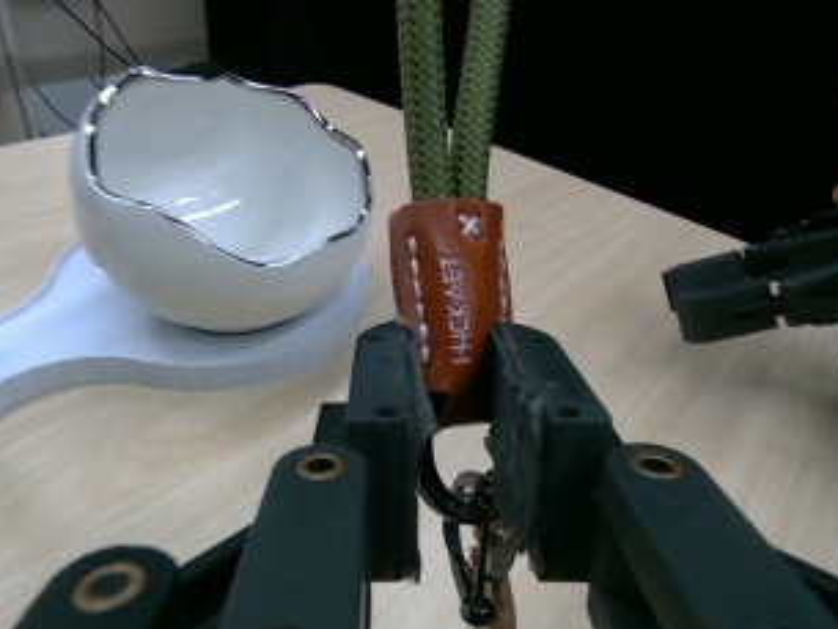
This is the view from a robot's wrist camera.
The white bowl or the orange leather tag: which one is nearer the camera? The white bowl and the orange leather tag differ in depth, and the closer of them is the orange leather tag.
Does a 17 cm opening suffice to grasp the white bowl across its width? Return a boolean. true
Roughly how far is the orange leather tag seen at [446, 240] from the white bowl seen at [221, 182] in the actual scene in cm? Roughly is fine. The white bowl seen at [221, 182] lies at a distance from the orange leather tag seen at [446, 240] of about 26 cm.
